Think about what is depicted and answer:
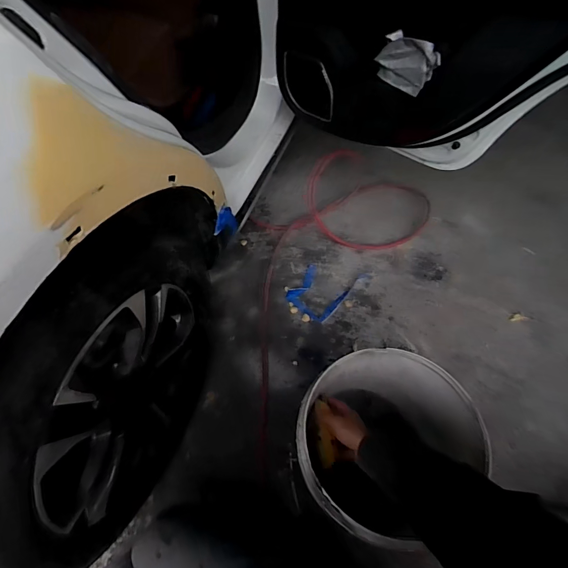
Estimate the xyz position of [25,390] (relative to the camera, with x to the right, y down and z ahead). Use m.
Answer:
(-0.282, 0.116, 0.406)

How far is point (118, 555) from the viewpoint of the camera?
2.554ft

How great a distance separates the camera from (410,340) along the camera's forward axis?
1.095m

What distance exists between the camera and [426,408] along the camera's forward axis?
2.534 feet

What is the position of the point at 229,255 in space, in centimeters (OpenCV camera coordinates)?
(-18.5, -9.8, 125.9)

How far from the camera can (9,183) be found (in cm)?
30.3

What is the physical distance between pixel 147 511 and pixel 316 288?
0.723m

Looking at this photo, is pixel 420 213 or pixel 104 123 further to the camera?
pixel 420 213

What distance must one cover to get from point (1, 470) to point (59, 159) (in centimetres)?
33.4

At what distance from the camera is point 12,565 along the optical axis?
1.486 ft

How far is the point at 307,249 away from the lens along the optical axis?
127.0 centimetres

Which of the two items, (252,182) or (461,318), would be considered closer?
(252,182)

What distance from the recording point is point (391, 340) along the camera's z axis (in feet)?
3.503

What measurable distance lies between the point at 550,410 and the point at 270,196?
1.063 metres

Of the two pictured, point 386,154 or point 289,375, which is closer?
point 289,375

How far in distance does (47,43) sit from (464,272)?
1145mm

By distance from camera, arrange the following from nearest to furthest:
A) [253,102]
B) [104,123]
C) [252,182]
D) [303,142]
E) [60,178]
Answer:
[60,178] < [104,123] < [252,182] < [253,102] < [303,142]

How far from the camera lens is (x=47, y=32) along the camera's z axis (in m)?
0.457

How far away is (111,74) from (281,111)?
0.646 metres

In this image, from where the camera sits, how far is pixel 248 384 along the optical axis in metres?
1.009

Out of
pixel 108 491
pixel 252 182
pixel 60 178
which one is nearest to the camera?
pixel 60 178

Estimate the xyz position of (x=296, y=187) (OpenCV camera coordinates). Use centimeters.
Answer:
(4.4, -33.8, 130.7)

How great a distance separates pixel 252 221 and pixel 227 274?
252 millimetres
